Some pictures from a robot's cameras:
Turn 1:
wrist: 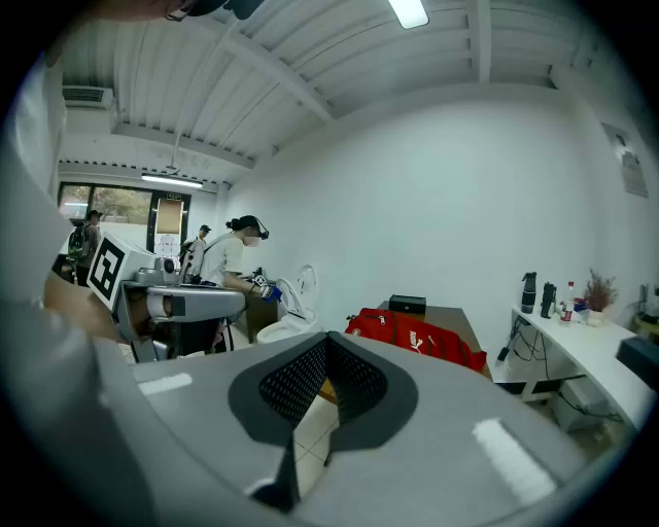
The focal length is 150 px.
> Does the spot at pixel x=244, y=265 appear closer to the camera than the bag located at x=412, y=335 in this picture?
nope
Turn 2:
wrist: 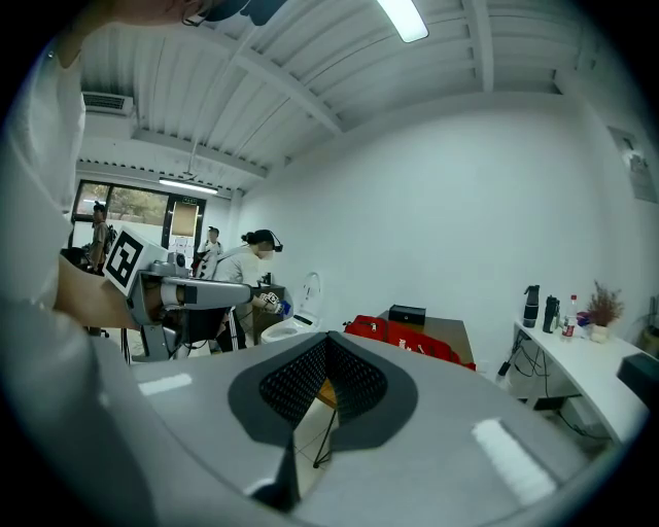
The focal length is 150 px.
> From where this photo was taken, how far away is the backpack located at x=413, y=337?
Maybe 0.53 m.
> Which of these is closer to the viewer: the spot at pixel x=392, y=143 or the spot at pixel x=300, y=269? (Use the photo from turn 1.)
I'd say the spot at pixel x=392, y=143.
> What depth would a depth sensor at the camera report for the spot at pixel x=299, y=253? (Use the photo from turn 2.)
1.94 m.
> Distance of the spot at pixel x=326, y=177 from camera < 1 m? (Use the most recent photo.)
nope
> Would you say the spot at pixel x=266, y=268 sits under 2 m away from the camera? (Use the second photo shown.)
nope
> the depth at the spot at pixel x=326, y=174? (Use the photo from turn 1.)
Depth: 1.55 m.
